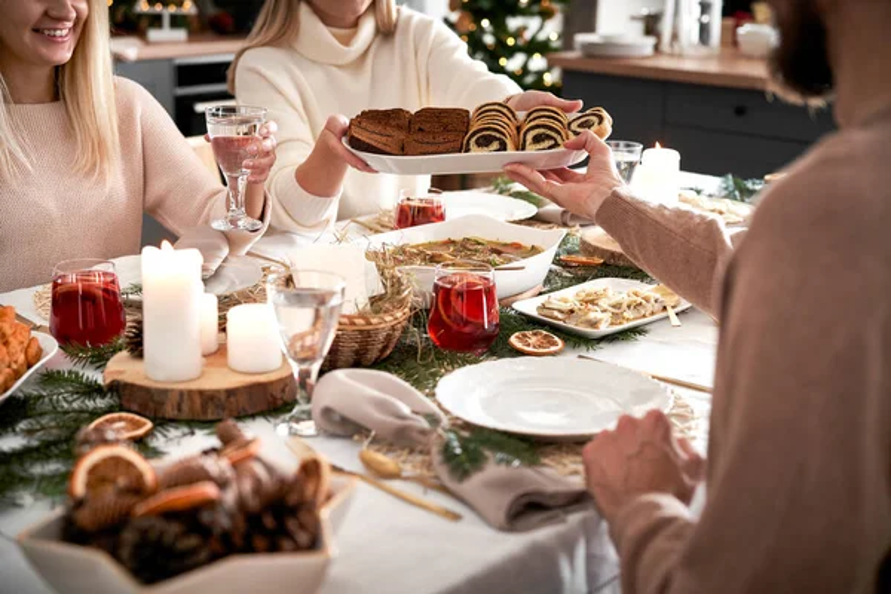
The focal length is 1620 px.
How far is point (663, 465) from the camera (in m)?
1.72
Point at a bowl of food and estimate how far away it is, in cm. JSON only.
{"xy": [475, 245], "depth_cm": 241.9}
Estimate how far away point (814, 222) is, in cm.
145.3
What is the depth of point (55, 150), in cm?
271.9
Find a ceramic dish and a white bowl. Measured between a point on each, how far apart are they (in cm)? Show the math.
Ceramic dish: at (550, 395), depth ≈ 194.2 cm
White bowl: at (484, 232), depth ≈ 245.7 cm
Gap across the image ≈ 22.6 cm
Depth gap = 245.7 - 194.2 = 51.5 cm
Straight-line distance = √(gap across the image² + depth gap²) = √(22.6² + 51.5²) = 56.2 cm
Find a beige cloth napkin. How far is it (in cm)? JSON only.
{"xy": [413, 429], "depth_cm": 181.8}
